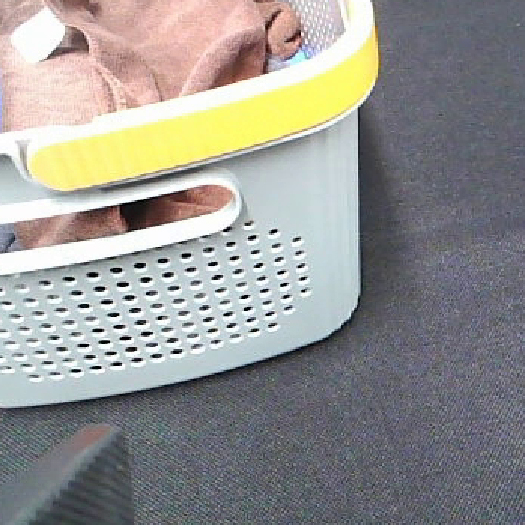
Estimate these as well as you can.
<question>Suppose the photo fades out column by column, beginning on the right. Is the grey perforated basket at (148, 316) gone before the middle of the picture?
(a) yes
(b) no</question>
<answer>b</answer>
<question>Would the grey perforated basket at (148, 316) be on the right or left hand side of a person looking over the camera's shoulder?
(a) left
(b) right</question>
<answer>a</answer>
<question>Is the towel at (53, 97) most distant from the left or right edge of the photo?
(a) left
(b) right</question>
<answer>b</answer>
